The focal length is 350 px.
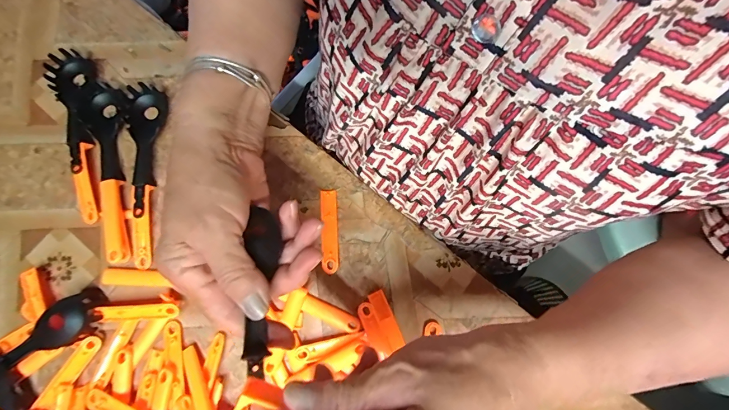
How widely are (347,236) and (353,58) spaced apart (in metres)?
0.159

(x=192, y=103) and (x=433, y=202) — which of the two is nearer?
(x=192, y=103)

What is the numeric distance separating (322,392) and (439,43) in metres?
0.189

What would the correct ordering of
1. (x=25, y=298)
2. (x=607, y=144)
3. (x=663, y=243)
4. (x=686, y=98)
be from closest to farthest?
(x=686, y=98) < (x=607, y=144) < (x=663, y=243) < (x=25, y=298)

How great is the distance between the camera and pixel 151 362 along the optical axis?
0.299 metres

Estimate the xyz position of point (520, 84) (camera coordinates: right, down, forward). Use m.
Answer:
(0.079, -0.062, 0.178)

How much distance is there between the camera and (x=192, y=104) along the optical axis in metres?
0.224

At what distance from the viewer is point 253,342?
0.674 ft

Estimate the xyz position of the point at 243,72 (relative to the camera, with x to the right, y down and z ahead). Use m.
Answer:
(-0.087, -0.095, 0.248)

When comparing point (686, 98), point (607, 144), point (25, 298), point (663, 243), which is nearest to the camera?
point (686, 98)

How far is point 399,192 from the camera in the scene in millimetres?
301

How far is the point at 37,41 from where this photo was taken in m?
0.357

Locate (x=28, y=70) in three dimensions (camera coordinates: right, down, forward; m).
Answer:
(-0.347, -0.139, 0.355)

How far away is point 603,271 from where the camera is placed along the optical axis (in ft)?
0.880

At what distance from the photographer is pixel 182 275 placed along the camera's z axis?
0.203m

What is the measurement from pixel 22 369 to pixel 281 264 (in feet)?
0.862

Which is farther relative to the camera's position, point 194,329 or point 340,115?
point 194,329

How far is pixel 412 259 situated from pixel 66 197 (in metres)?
0.330

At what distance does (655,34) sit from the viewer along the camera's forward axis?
140mm

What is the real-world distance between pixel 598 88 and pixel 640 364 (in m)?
0.154

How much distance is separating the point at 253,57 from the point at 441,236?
0.714 ft

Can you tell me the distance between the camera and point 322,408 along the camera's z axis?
168 millimetres
